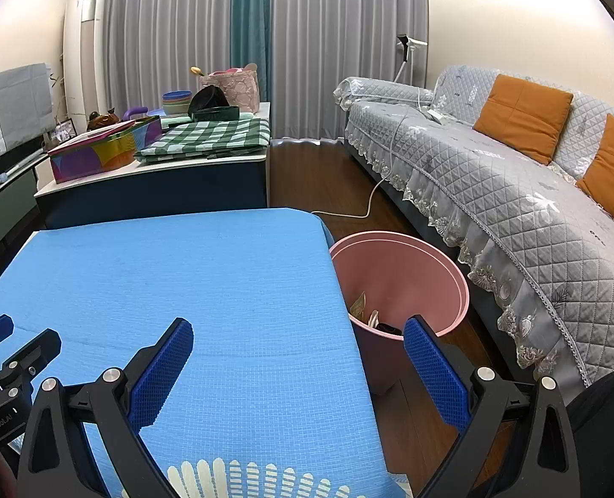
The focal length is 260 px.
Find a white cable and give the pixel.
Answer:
(367, 215)

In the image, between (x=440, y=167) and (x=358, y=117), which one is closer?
(x=440, y=167)

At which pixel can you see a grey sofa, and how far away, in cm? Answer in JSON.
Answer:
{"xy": [510, 174], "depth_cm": 46.4}

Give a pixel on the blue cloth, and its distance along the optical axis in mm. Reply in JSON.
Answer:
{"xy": [196, 276], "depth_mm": 329}

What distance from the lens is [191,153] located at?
0.414m

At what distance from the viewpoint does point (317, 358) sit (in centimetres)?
24.5

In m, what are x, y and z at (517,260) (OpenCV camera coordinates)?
(0.456, 0.024, 0.427)

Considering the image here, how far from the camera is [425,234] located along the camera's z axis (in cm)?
84.6

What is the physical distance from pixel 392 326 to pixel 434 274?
17.8 cm

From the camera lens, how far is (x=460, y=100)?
1.277 metres

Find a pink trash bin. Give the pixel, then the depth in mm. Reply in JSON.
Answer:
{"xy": [417, 268], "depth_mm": 486}

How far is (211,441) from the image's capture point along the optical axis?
0.168 metres

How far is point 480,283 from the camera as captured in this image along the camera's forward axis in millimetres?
558

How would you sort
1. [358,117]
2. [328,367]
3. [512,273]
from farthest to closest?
1. [358,117]
2. [512,273]
3. [328,367]

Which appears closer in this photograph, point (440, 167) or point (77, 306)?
point (77, 306)

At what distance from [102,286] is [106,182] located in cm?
22.9

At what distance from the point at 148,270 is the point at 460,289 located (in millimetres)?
495

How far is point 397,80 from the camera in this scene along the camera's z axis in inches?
72.56

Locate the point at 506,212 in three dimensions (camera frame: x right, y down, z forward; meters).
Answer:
(0.450, -0.081, 0.458)

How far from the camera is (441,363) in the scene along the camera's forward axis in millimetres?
75

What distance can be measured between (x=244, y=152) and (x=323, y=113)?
1953mm
